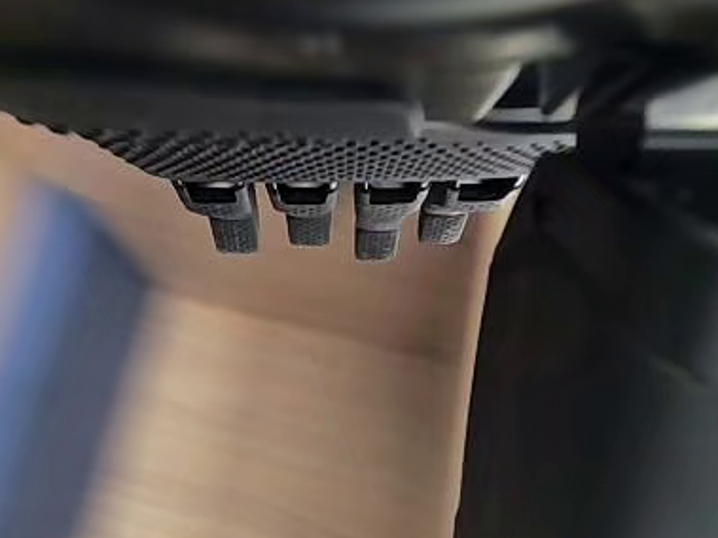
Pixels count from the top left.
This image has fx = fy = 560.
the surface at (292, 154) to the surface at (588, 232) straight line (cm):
4
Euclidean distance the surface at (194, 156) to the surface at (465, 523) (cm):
6
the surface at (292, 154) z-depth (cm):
8
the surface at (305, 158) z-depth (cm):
8
